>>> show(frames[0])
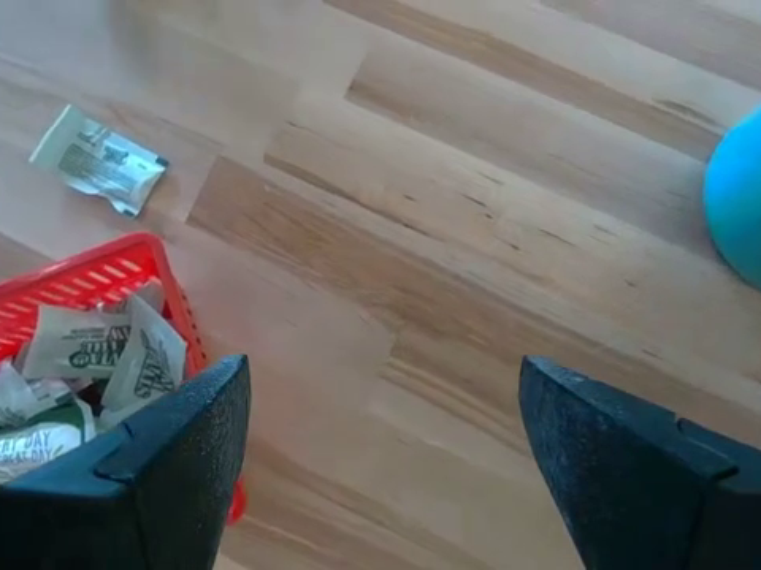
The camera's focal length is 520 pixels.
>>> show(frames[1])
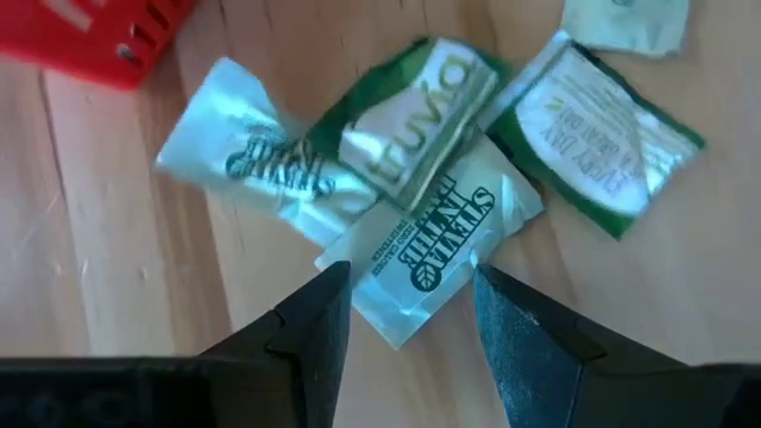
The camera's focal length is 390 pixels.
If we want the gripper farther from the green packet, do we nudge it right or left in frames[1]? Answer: left
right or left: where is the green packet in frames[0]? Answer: left
